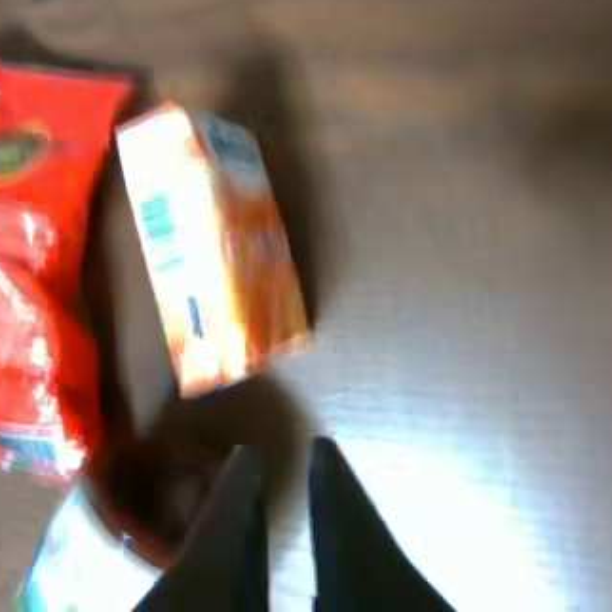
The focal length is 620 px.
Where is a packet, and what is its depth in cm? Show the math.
Location: (213, 242)
Edge pixels: (178, 108), (249, 374)
Apparent size = √((249 − 178)² + (374 − 108)²) = 275 px
True size ≈ 7.4 cm
Distance from the camera = focal length × true size ÷ apparent size = 620 × 7.4 ÷ 275 = 16.7 cm
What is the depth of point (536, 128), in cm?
17.7
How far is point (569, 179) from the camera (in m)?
0.174
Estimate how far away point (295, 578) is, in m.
0.216
